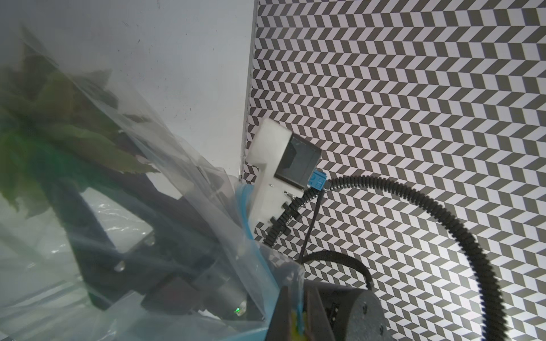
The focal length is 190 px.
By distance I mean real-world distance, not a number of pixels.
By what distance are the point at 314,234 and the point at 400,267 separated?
0.245 meters

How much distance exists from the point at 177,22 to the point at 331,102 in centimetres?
36.2

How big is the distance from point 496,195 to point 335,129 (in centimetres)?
36.8

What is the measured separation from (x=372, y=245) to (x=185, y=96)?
57.2 centimetres

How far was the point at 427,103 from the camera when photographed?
0.422 metres

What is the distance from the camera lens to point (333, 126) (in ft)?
1.694

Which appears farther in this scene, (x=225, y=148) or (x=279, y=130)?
(x=225, y=148)

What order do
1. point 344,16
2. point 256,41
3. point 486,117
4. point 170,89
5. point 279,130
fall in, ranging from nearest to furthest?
point 279,130, point 170,89, point 486,117, point 344,16, point 256,41

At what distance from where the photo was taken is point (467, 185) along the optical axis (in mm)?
423

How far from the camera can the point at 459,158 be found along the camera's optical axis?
0.420 meters

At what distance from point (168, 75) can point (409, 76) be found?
49.2cm

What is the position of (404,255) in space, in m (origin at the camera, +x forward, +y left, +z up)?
(0.506, -0.315, -0.188)

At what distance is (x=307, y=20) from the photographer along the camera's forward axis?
48.7 centimetres

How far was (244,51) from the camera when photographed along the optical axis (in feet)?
1.602

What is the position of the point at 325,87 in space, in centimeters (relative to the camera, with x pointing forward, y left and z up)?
(50.4, -10.6, 22.9)

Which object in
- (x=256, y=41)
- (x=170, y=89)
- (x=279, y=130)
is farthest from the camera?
(x=256, y=41)

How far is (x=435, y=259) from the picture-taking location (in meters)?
0.476

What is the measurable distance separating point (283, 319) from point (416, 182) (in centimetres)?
51.3

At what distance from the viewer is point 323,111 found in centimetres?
51.9

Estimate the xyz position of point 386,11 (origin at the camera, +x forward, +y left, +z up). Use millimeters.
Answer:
(417, -220, 346)

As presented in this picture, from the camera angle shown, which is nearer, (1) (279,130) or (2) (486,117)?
(1) (279,130)

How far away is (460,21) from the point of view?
373 millimetres
